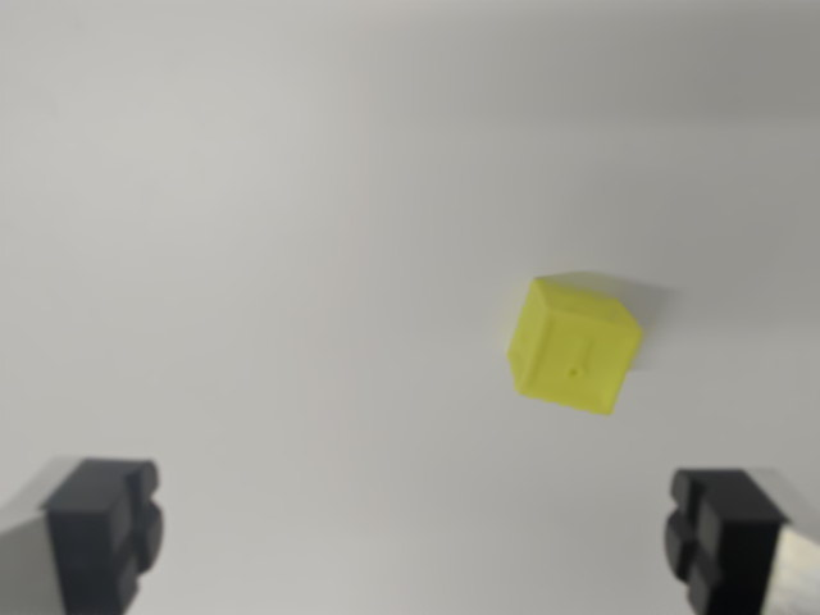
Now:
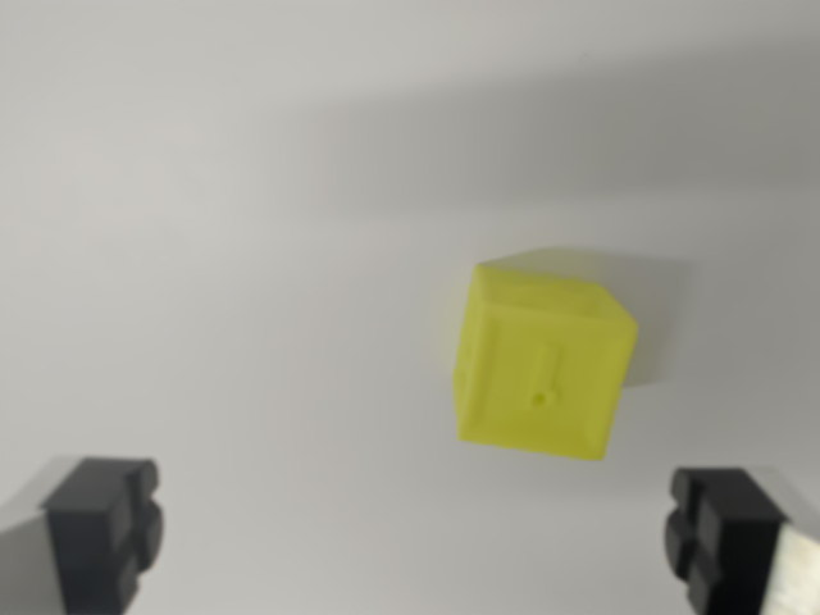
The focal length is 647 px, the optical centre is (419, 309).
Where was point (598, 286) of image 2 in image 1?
[617, 301]
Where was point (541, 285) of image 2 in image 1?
[579, 297]
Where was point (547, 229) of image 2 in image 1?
[586, 259]
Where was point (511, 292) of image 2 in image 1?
[561, 301]
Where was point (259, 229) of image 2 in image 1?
[389, 240]
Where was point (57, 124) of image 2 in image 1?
[263, 157]
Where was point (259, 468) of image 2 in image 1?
[363, 405]
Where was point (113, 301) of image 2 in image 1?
[280, 279]
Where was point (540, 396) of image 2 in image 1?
[574, 371]
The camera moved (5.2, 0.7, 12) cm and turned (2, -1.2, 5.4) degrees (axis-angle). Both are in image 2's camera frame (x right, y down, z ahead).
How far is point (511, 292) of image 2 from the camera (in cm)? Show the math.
Same point in image 1: (561, 301)
Lens distortion: small
Without the rotation = (561, 301) rotated by (-2, 1.2, -5.4) degrees = (575, 310)
Shift in x = 575 - 511 = 64 px
Pixels from centre = 575 - 419 = 156 px
Depth = (focal length * move right - pixels from centre * move ahead) / shift = (647 * 5.2 - 156 * 12) / 64 = (3364.4 - 1872) / 64 = 1492.4 / 64 = 23.3 cm
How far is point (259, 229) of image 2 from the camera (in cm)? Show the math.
Same point in image 1: (389, 240)
Lens distortion: small
Without the rotation = (389, 240) rotated by (-2, 1.2, -5.4) degrees = (397, 265)
Shift in x = 397 - 259 = 138 px
Pixels from centre = 397 - 419 = -22 px
Depth = (focal length * move right - pixels from centre * move ahead) / shift = (647 * 5.2 - (-22) * 12) / 138 = (3364.4 - (-264)) / 138 = 3628.4 / 138 = 26.3 cm
